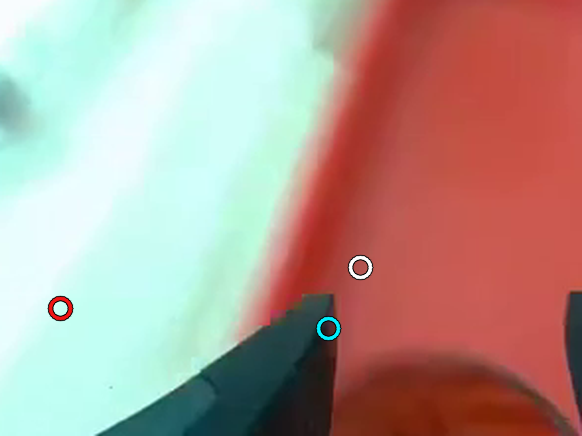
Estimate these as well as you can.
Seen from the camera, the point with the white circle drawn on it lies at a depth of twelve inches.
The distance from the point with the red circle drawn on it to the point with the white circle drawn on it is five inches.
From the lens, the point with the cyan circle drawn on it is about four inches away.
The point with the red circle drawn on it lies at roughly twelve inches from the camera.
